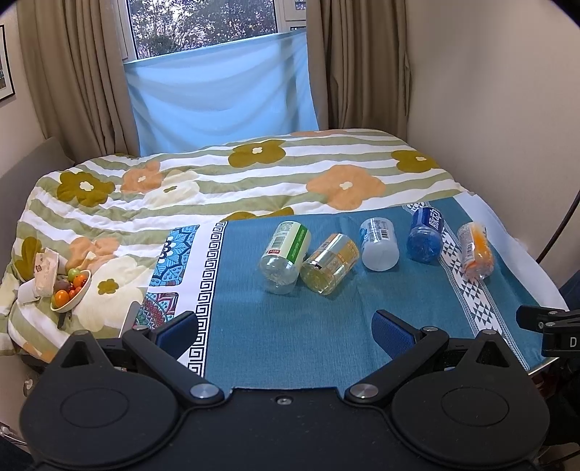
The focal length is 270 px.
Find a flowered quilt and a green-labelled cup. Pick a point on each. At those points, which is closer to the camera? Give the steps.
Flowered quilt: at (218, 181), depth ≈ 104.6 cm
Green-labelled cup: at (286, 252), depth ≈ 39.4 cm
Comparison: 39.4 < 104.6
Closer: green-labelled cup
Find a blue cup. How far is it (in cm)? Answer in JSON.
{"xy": [426, 234], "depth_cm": 39.5}
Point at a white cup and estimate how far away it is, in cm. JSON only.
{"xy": [379, 243], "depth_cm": 39.1}
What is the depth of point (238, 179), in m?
1.041
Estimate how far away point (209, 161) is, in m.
1.160
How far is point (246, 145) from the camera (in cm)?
124.1
